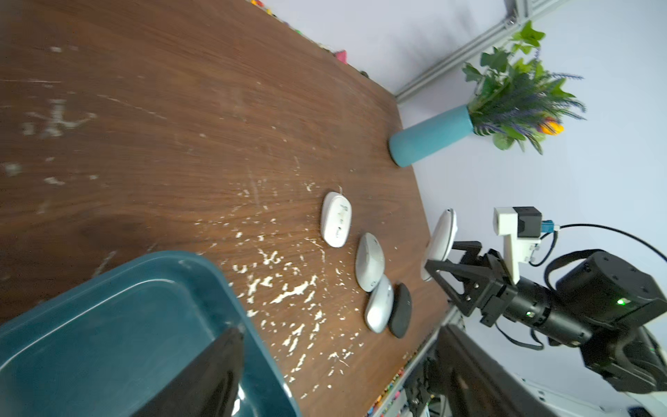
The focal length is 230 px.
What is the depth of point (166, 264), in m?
0.205
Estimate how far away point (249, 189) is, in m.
0.329
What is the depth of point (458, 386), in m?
0.082
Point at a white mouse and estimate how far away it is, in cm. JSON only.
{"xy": [369, 265], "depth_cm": 43.9}
